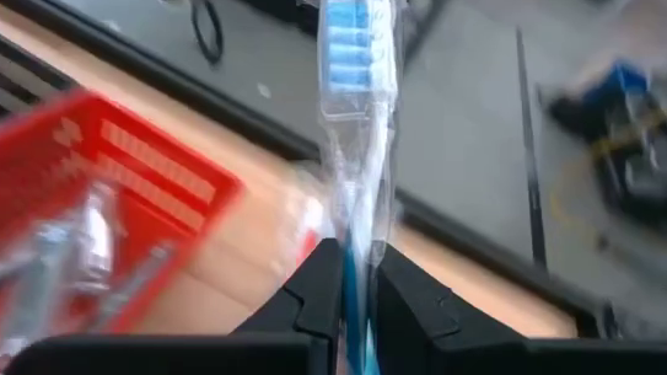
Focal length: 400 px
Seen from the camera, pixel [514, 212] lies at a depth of 78.2 in.
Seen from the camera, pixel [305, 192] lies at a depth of 12.7 in.
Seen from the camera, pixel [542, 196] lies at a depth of 85.9 in.
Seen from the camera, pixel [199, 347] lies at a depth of 1.3 in.
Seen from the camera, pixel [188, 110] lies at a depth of 13.2 in.
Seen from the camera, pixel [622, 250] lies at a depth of 83.6 in.
